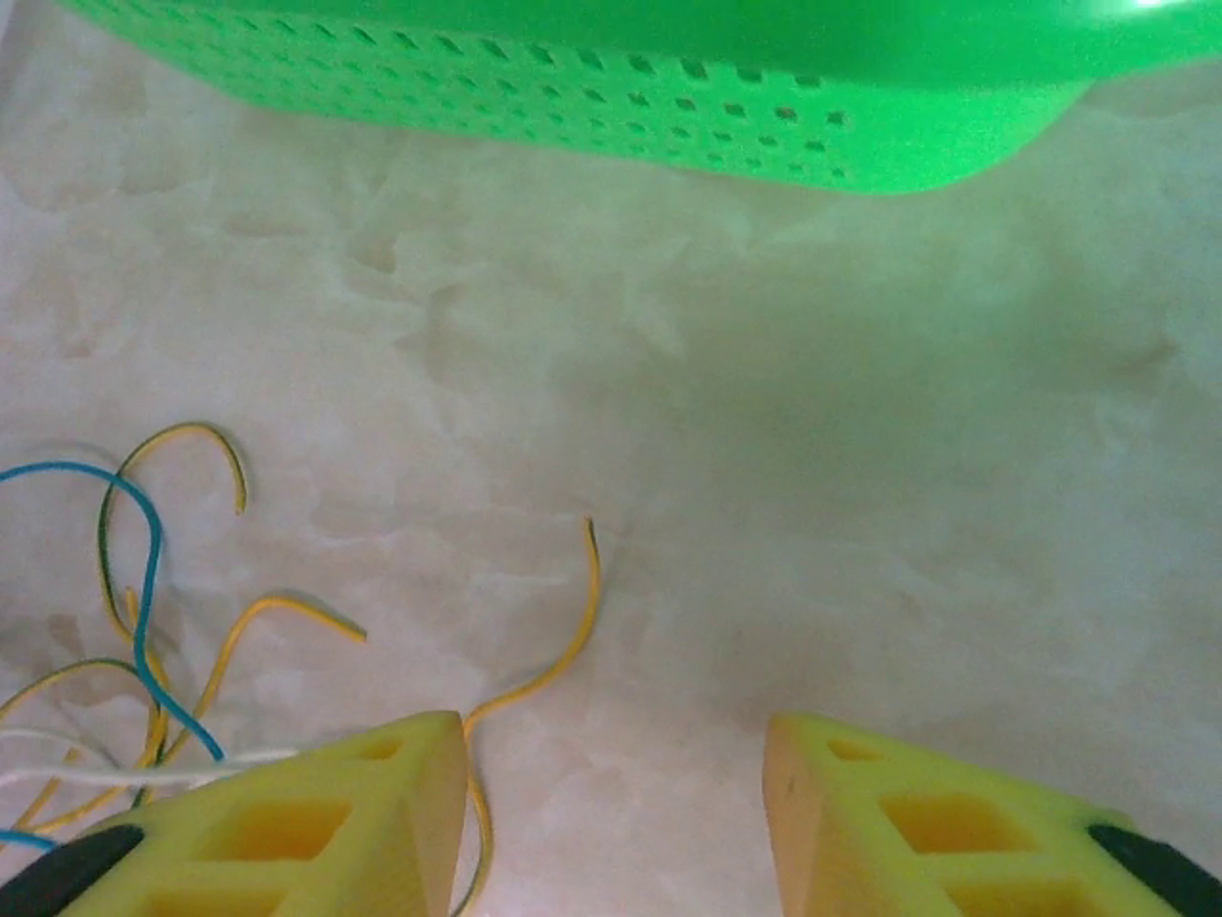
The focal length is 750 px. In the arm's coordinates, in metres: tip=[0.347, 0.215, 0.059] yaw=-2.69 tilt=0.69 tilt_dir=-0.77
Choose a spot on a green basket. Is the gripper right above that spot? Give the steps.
Green basket: pixel (592, 81)
Spot straight below the gripper: (685, 703)
Error right in the picture ≈ -0.002 m
Error up in the picture ≈ 0.093 m
Picture right, in the arm's axes = (cos(yaw), sin(yaw)) = (cos(-2.69), sin(-2.69)) = (-0.900, -0.436)
Picture up, in the arm's axes = (-sin(yaw), cos(yaw)) = (0.436, -0.900)
Move = error right * picture right + error up * picture up = -0.002 * (-0.900, -0.436) + 0.093 * (0.436, -0.900) = (0.042, -0.083) m
Goal = tip + move = (0.347, 0.215) + (0.042, -0.083) = (0.389, 0.132) m
Distance to move = sqrt(0.042^2 + (-0.083)^2) = 0.093 m
Lined up (within 0.02 m)? 0.093 >= 0.02, so no
